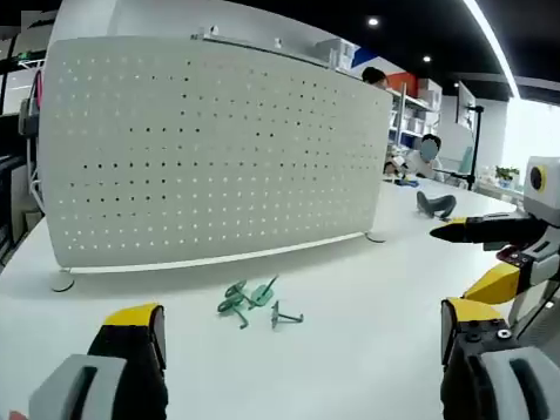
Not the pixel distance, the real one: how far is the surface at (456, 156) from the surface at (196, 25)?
5.30 m

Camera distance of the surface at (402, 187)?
1.33 m

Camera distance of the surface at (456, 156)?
4.26 m

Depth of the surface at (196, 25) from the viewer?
2.10 m

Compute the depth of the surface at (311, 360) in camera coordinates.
0.25 m

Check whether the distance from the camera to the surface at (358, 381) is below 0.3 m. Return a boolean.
true

